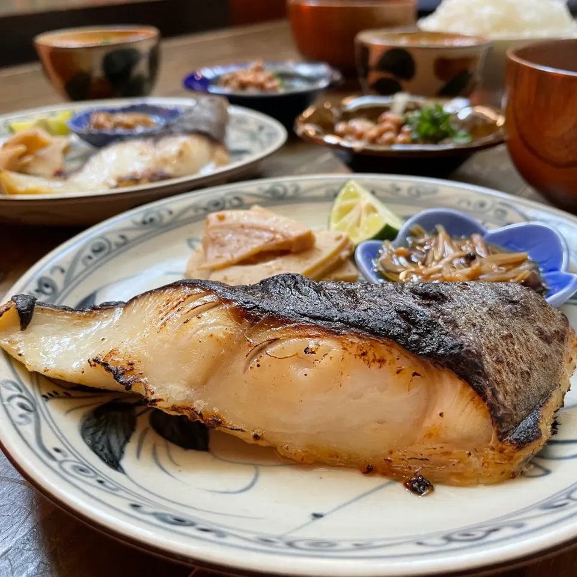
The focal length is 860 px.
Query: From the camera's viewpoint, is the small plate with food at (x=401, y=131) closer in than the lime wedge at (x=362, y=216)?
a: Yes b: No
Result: b
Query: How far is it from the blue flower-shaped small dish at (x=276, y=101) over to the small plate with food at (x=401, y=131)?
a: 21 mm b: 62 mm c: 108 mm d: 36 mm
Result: c
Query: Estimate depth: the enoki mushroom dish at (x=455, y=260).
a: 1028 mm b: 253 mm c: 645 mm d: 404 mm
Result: d
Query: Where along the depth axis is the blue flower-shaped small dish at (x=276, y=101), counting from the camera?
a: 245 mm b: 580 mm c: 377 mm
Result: b
